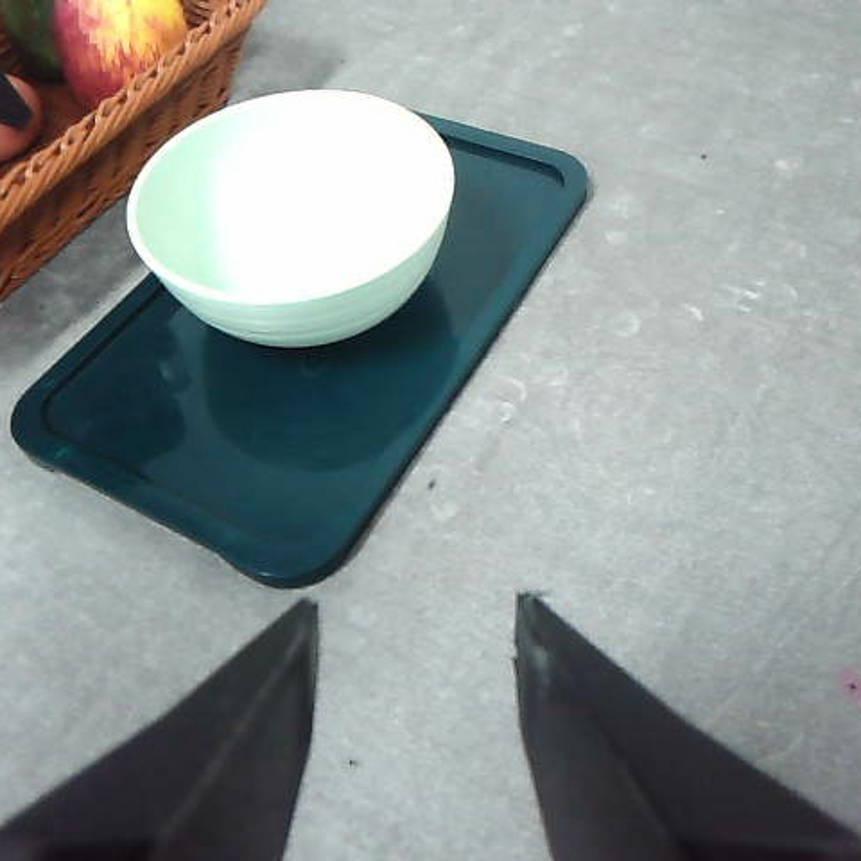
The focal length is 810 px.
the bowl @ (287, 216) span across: 12.7 cm
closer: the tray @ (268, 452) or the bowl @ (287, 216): the tray
